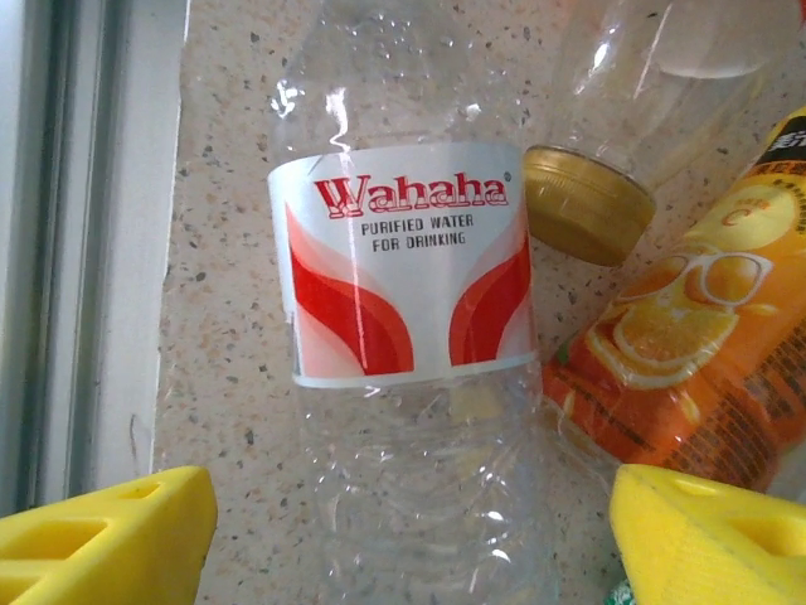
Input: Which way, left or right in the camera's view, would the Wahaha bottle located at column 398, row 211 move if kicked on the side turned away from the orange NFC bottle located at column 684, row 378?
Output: right
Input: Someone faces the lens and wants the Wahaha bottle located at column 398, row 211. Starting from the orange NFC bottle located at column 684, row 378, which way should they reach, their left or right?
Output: right
